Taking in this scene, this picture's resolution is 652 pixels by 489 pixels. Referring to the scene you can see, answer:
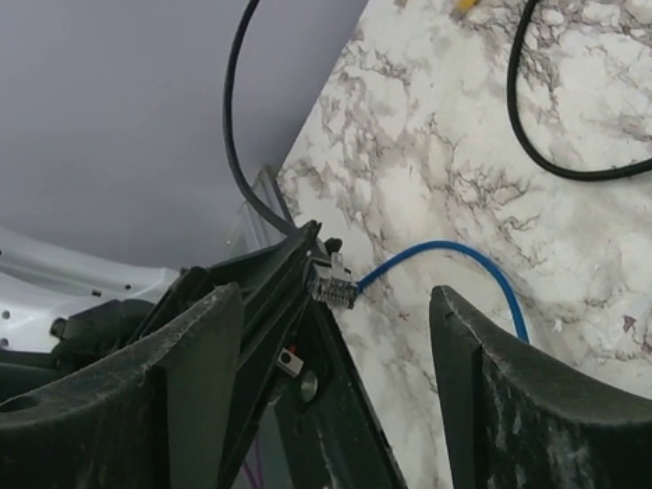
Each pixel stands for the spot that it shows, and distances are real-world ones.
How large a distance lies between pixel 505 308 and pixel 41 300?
31.9 cm

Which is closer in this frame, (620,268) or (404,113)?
(620,268)

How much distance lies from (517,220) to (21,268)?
0.41 metres

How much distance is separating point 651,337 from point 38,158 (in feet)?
2.36

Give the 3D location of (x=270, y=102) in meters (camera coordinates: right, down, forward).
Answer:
(-0.076, -0.199, 0.761)

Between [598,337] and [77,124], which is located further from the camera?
[77,124]

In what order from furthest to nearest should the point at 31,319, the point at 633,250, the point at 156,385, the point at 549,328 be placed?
the point at 31,319, the point at 549,328, the point at 633,250, the point at 156,385

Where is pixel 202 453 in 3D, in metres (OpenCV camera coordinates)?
(-0.025, 0.043, 0.114)

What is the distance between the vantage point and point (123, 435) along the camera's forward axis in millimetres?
77

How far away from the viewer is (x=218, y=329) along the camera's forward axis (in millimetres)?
126

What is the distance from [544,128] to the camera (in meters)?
0.38

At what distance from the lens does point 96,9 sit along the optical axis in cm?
63.6

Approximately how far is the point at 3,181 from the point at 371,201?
1.632ft

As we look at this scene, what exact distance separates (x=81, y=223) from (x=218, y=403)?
2.449 ft

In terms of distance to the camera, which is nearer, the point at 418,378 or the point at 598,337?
the point at 598,337

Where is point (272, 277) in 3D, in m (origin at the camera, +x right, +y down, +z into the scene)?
(-0.022, 0.014, 0.227)

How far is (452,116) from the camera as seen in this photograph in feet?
1.54

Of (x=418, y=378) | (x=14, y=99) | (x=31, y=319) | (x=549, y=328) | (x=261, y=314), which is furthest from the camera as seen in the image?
(x=14, y=99)

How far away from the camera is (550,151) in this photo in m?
0.37

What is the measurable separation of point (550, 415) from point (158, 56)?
0.72 metres

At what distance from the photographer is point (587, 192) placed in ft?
1.11

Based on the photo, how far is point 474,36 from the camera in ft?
1.54

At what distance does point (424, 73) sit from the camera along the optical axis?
523 mm
